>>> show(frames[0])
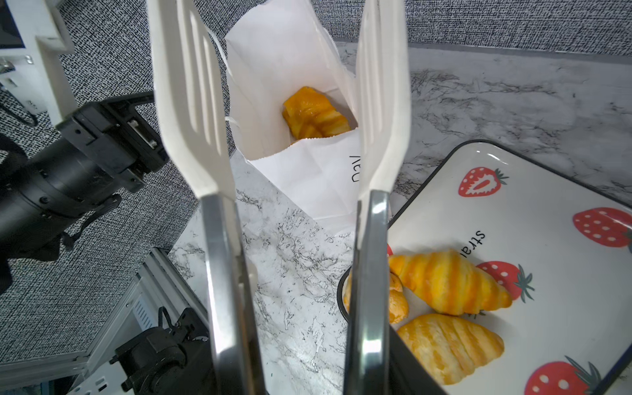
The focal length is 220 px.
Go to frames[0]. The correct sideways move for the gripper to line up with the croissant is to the right.
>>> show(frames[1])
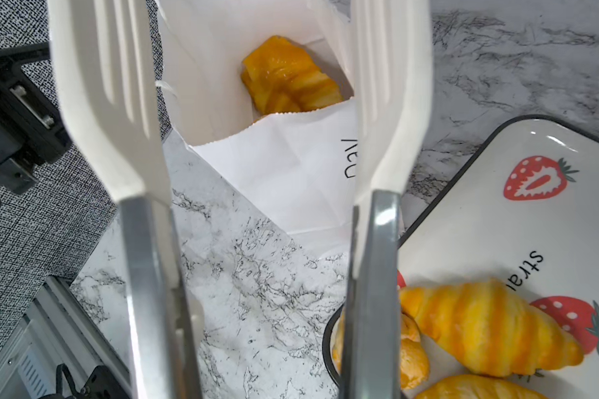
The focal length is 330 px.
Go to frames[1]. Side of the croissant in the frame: right.
